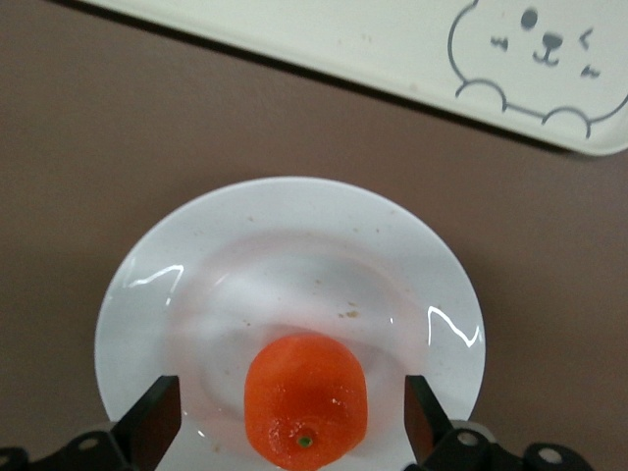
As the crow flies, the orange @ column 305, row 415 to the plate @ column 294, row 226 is 9.9cm.
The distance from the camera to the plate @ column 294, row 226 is 21.1cm.
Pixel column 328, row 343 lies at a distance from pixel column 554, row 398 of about 17.9cm.
